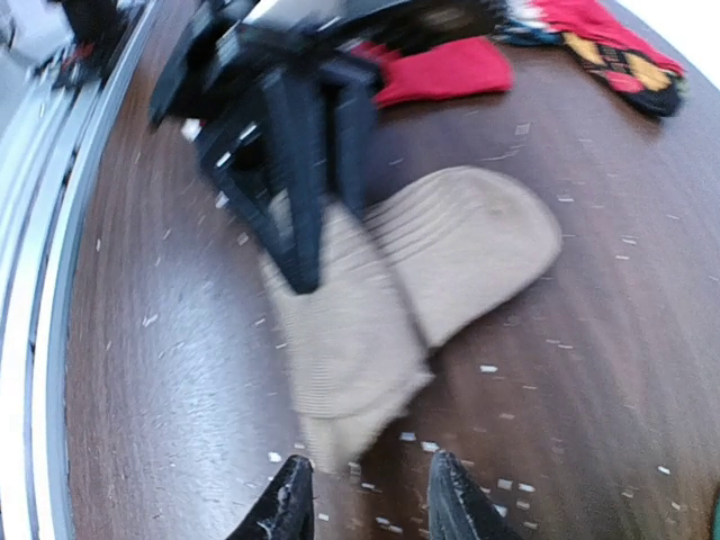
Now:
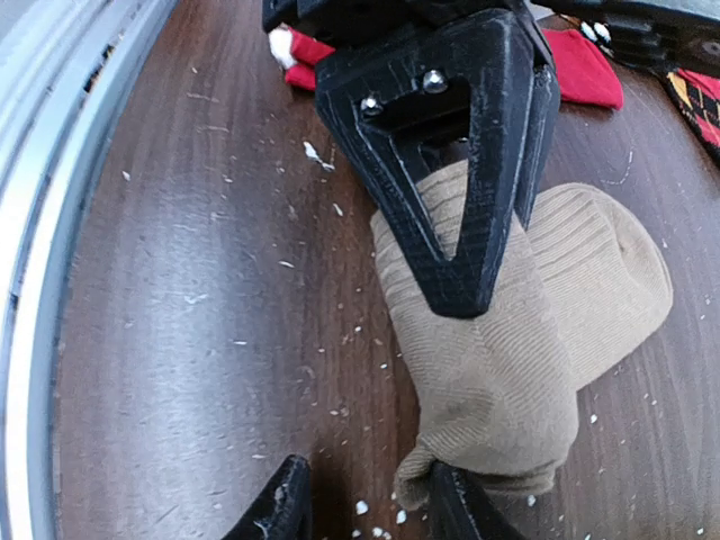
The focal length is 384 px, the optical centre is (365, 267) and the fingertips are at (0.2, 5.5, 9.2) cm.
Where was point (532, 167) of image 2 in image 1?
[345, 168]
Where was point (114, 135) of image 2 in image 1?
[87, 215]
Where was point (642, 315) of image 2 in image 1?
[511, 264]
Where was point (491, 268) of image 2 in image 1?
[311, 251]
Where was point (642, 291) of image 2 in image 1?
[513, 244]
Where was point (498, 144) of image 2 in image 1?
[290, 162]
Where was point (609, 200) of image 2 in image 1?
[479, 175]
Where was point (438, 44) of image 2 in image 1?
[244, 105]
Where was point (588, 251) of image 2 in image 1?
[454, 222]
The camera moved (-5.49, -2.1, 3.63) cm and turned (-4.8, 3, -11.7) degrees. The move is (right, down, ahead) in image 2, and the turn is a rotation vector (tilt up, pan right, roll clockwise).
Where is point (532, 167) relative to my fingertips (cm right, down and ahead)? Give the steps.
In image 1: (345, 168)
Lens distortion: too large to triangulate
Depth by eye ~ 10.5 cm
Right of the camera ~ 5.0 cm
Down from the camera ~ -3.0 cm
From the fingertips = (right, down, depth) - fingertips = (5.0, -3.0, 10.5) - (0.2, 5.5, 9.2) = (4.8, -8.5, 1.3) cm
Between the fingers? no
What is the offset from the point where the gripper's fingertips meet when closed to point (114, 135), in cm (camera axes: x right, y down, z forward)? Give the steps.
In image 1: (87, 215)
Lens distortion: too large to triangulate
Depth by eye ~ 14.1 cm
Right of the camera ~ -11.4 cm
Down from the camera ~ -6.0 cm
From the fingertips = (right, down, depth) - fingertips = (-11.4, -6.0, 14.1) - (0.2, 5.5, 9.2) = (-11.6, -11.5, 4.9) cm
Between the fingers? no
